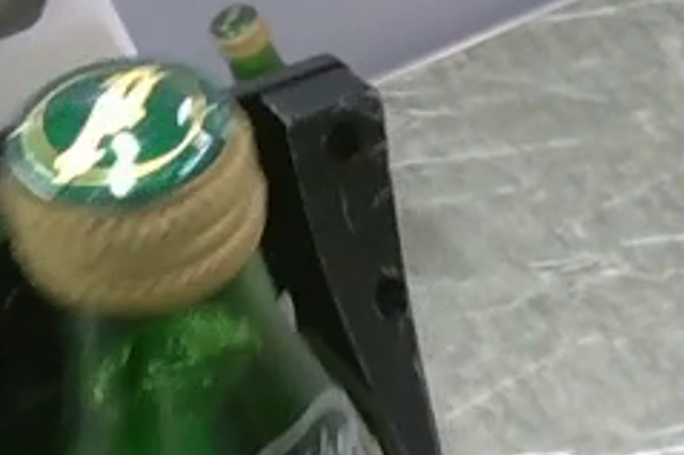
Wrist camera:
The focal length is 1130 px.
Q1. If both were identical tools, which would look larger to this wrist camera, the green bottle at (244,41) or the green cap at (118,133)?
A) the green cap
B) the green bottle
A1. A

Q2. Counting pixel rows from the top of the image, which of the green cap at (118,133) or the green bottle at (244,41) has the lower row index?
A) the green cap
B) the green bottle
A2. B

